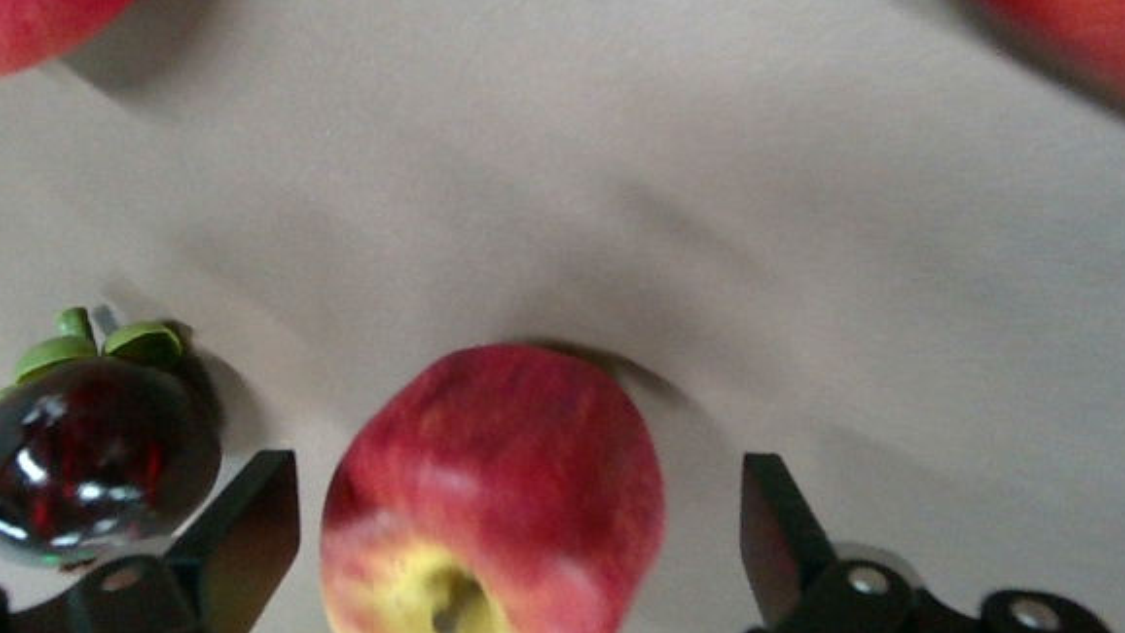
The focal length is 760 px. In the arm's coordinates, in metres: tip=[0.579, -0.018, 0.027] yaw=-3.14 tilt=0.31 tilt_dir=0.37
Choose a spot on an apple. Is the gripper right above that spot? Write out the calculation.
Apple: at (493, 503)
Spot straight below the gripper: (519, 494)
Gap right in the picture ≈ 0.007 m (measured parallel to the ground, though from here the point appears left of the landing spot)
Gap up in the picture ≈ 0.017 m
Picture right, in the arm's axes = (cos(yaw), sin(yaw)) = (cos(-3.14), sin(-3.14)) = (-1.000, -0.002)
Picture up, in the arm's axes = (-sin(yaw), cos(yaw)) = (0.002, -1.000)
Move = gap right * picture right + gap up * picture up = 0.007 * (-1.000, -0.002) + 0.017 * (0.002, -1.000) = (-0.007, -0.017) m
New position = tip + move = (0.579, -0.018) + (-0.007, -0.017) = (0.572, -0.035) m
Length of the move = sqrt((-0.007)^2 + (-0.017)^2) = 0.018 m
Lined up (within 0.02 m)? 0.018 < 0.02, so yes
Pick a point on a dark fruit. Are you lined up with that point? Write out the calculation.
Dark fruit: at (84, 450)
Spot straight below the gripper: (519, 494)
Gap right in the picture ≈ -0.112 m
Gap up in the picture ≈ -0.001 m
Picture right, in the arm's axes = (cos(yaw), sin(yaw)) = (cos(-3.14), sin(-3.14)) = (-1.000, -0.002)
Picture up, in the arm's axes = (-sin(yaw), cos(yaw)) = (0.002, -1.000)
Move = gap right * picture right + gap up * picture up = -0.112 * (-1.000, -0.002) + (-0.001) * (0.002, -1.000) = (0.112, 0.001) m
New position = tip + move = (0.579, -0.018) + (0.112, 0.001) = (0.691, -0.017) m
Length of the move = sqrt(0.112^2 + 0.001^2) = 0.112 m
Lined up (within 0.02 m)? 0.112 >= 0.02, so no
